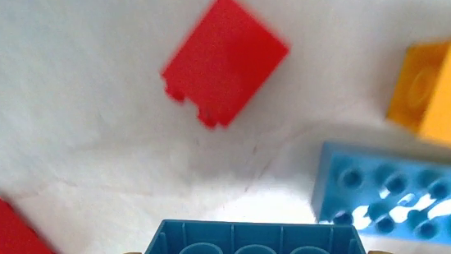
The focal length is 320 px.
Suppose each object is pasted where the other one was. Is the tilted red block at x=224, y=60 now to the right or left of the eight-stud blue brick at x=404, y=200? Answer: right
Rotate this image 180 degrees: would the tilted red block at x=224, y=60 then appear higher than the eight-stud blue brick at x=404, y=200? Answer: no
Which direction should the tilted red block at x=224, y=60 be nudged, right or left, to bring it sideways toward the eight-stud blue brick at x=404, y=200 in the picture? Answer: right
